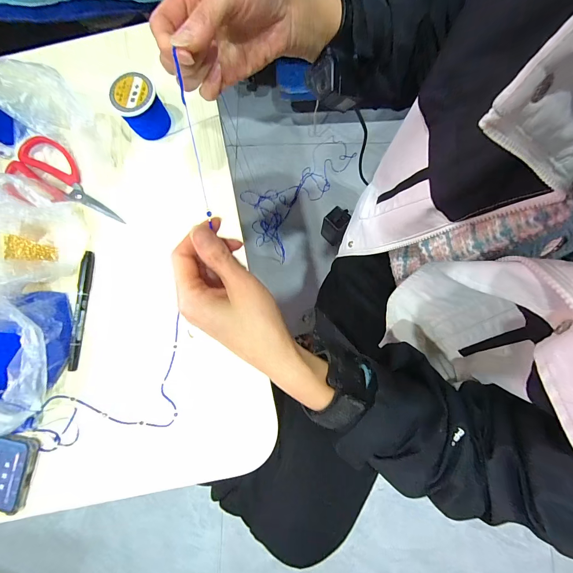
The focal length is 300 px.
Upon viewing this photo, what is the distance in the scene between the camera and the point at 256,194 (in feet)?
2.94

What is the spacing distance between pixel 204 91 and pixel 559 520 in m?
0.42

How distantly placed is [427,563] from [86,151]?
1.11 metres

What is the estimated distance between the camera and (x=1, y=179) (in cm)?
32.2

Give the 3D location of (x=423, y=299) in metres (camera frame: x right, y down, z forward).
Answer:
(0.145, 0.014, 0.316)

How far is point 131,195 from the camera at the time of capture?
1.249ft

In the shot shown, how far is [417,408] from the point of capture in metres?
0.24

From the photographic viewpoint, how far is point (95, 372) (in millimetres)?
344

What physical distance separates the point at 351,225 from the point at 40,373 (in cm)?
41.4

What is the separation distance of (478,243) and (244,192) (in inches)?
28.99

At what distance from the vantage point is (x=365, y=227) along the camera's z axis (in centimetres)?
39.9

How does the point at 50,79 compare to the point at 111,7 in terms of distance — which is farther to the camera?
the point at 111,7

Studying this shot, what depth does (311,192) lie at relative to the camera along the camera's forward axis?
2.930ft

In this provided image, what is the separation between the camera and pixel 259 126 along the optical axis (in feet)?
3.04

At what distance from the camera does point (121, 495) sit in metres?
0.32

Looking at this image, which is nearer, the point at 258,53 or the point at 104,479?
the point at 258,53

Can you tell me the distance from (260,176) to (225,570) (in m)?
1.04

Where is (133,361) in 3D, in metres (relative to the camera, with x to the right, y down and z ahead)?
(-0.177, 0.087, 0.345)

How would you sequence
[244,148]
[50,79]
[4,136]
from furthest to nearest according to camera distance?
[244,148]
[4,136]
[50,79]

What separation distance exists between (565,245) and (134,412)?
42.3 cm

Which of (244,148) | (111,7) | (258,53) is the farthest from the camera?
(244,148)

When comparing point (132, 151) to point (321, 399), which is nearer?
point (321, 399)

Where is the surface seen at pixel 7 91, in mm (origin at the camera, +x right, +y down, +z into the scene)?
(-316, -221, 339)
